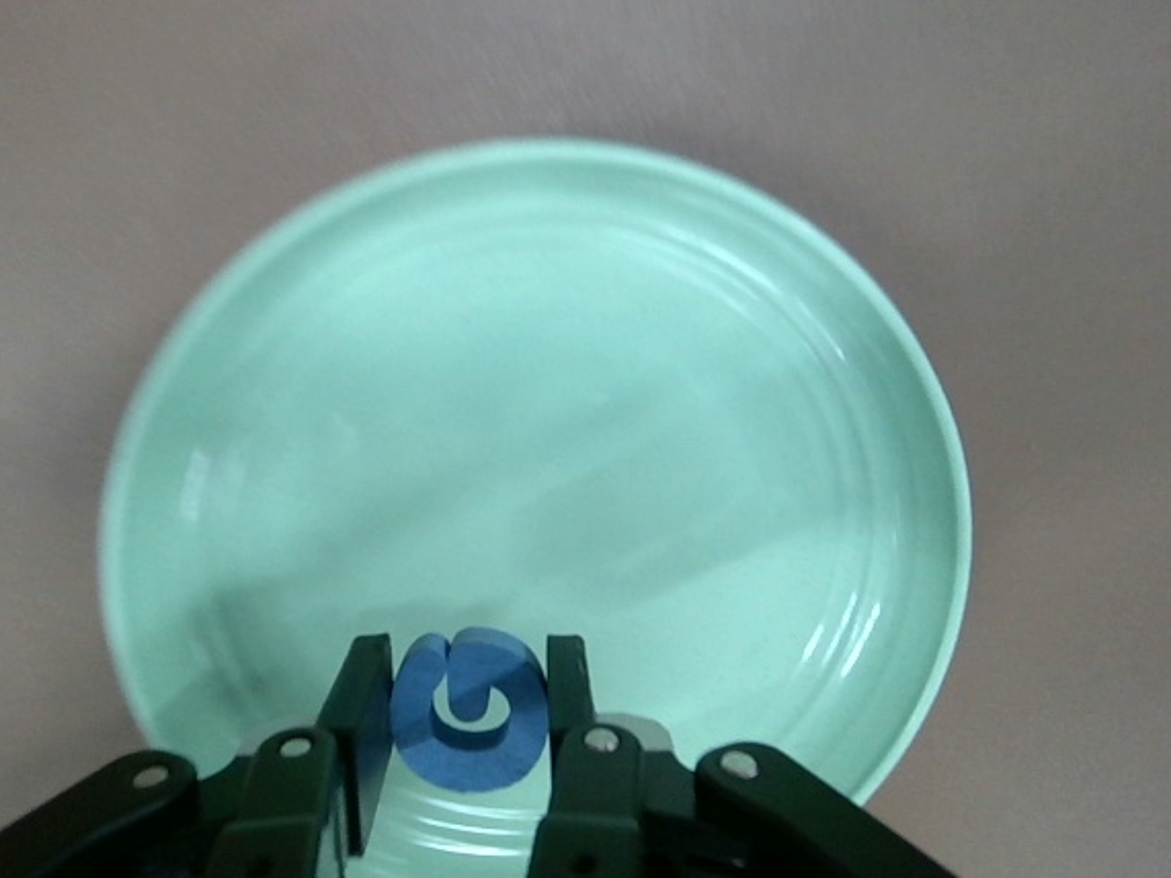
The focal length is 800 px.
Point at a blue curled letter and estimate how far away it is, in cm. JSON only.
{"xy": [485, 661], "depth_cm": 14.6}
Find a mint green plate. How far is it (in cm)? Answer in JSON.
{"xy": [530, 390], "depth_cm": 19.3}
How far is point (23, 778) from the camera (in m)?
0.214
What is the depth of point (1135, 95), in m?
0.187
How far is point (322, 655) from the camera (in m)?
0.205
